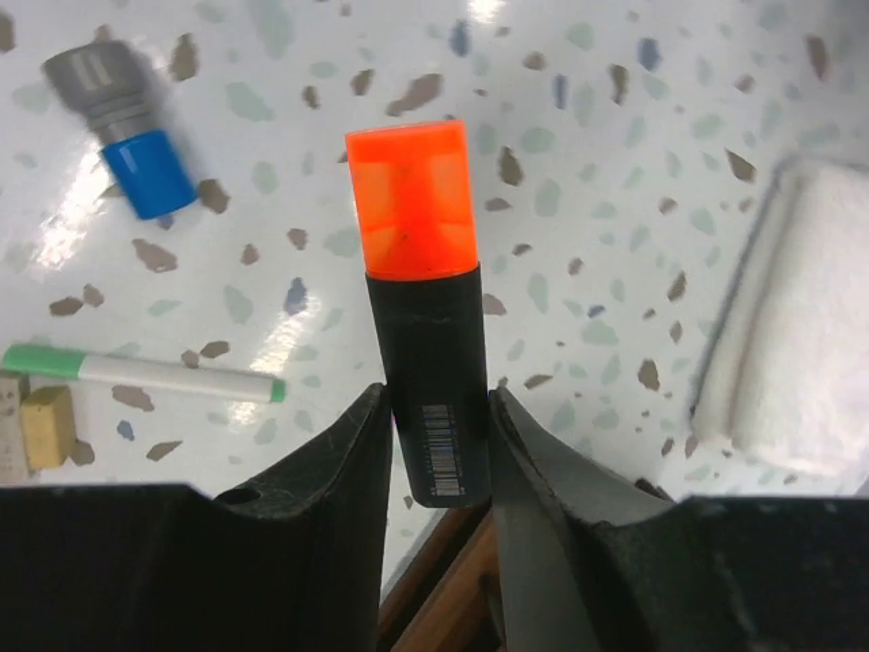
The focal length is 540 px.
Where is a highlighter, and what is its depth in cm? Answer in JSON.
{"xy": [409, 170], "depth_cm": 11.4}
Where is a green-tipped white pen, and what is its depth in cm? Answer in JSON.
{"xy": [25, 359], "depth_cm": 24.1}
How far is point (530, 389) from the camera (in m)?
0.324
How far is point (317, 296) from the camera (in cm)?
27.4
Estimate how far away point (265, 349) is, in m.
0.275
